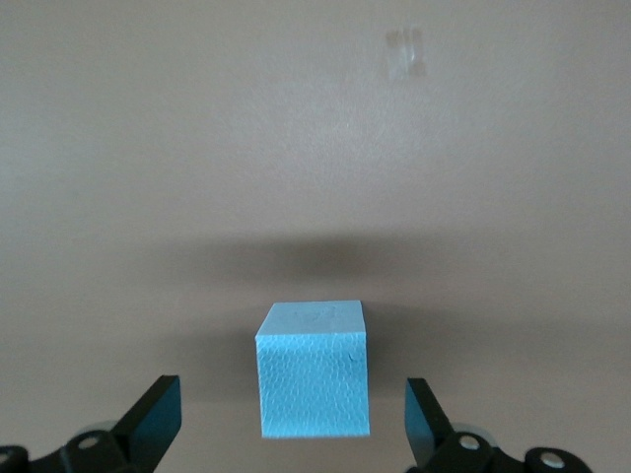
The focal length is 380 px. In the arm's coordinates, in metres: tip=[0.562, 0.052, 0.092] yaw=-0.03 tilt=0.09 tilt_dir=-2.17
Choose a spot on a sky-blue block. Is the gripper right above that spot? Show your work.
Sky-blue block: at (310, 342)
Where the gripper would land: (302, 345)
Error right in the picture ≈ 0.004 m
Error up in the picture ≈ 0.001 m
Picture right, in the arm's axes = (cos(yaw), sin(yaw)) = (cos(-0.03), sin(-0.03)) = (1.000, -0.030)
Picture up, in the arm's axes = (-sin(yaw), cos(yaw)) = (0.030, 1.000)
Move = error right × picture right + error up × picture up = 0.004 × (1.000, -0.030) + 0.001 × (0.030, 1.000) = (0.004, 0.001) m
New position = tip + move = (0.562, 0.052) + (0.004, 0.001) = (0.566, 0.053) m
Distance to move = √(0.004² + 0.001²) = 0.004 m
Lined up (within 0.02 m)? 0.004 < 0.02, so yes
